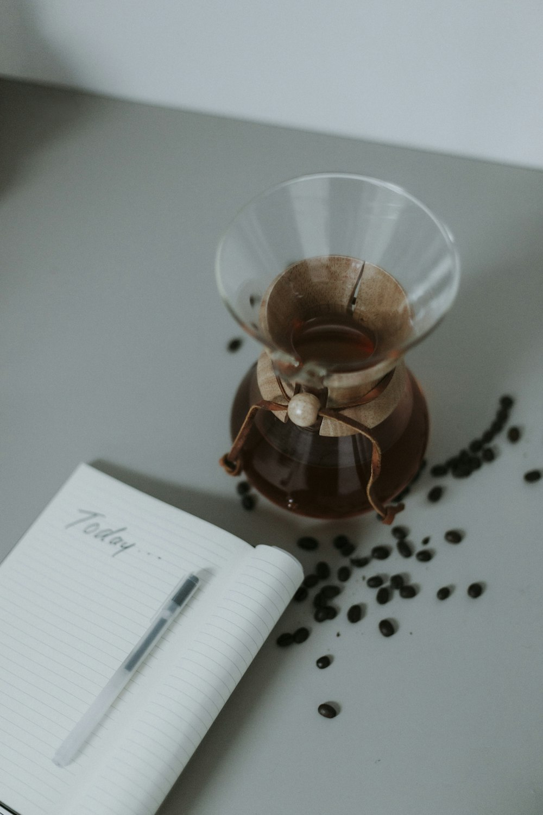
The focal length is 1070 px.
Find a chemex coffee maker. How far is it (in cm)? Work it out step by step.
Location: (334, 340)
Edge pixels: (324, 516), (341, 174)
Size in the image = sqrt((341 - 324)**2 + (516 - 174)**2) = 342 px
Actual size ~ 18.8 cm
Depth = focal length * actual size / size in the image = 1070 * 18.8 / 342 = 58.8 cm
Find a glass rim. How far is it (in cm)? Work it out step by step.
Location: (339, 176)
Edge pixels: (218, 249), (456, 249)
Size in the image = 456 - 218 = 238 px
Actual size ~ 12.6 cm
Depth = focal length * actual size / size in the image = 1070 * 12.6 / 238 = 56.6 cm
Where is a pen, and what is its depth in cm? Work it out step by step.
Location: (125, 672)
Edge pixels: (58, 765), (195, 575)
Size in the image = sqrt((195 - 58)**2 + (765 - 575)**2) = 234 px
Actual size ~ 12.8 cm
Depth = focal length * actual size / size in the image = 1070 * 12.8 / 234 = 58.5 cm
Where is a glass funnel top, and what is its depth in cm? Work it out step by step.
Location: (337, 273)
Edge pixels: (216, 273), (458, 271)
Size in the image = sqrt((458 - 216)**2 + (273 - 271)**2) = 242 px
Actual size ~ 13.1 cm
Depth = focal length * actual size / size in the image = 1070 * 13.1 / 242 = 57.9 cm
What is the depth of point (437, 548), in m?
0.645
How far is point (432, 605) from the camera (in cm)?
62.7
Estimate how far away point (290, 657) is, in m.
0.615
